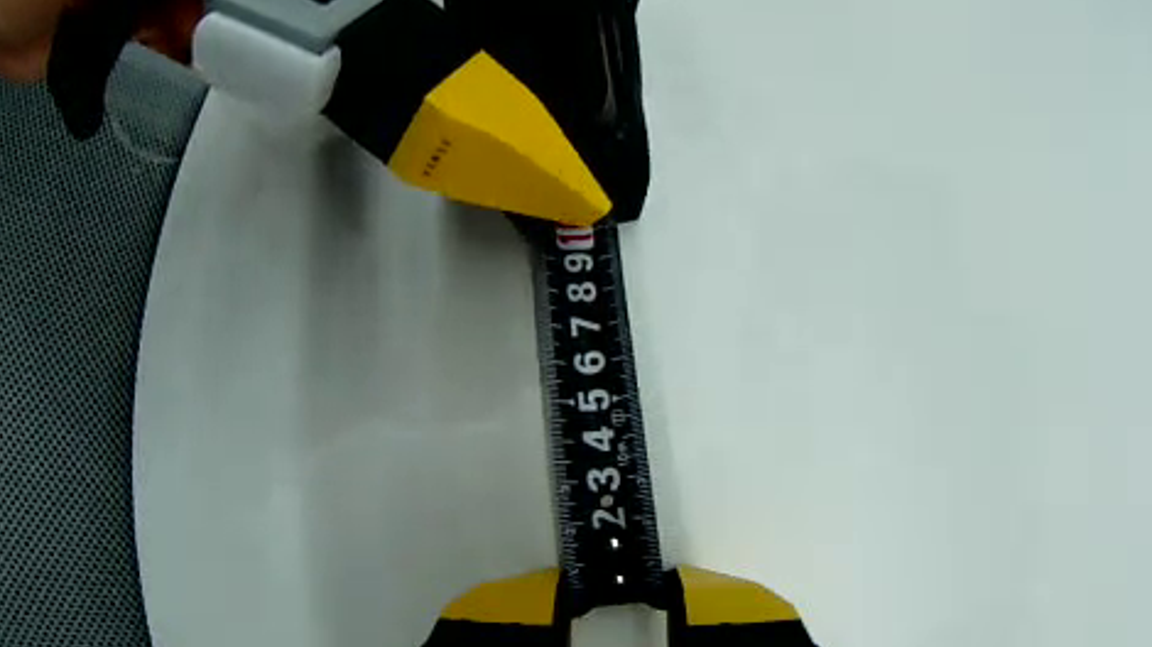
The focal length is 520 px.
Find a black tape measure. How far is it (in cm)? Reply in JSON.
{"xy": [609, 542], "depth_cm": 11.3}
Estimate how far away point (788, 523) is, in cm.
12.7
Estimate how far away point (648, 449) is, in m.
0.136
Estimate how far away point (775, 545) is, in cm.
12.5
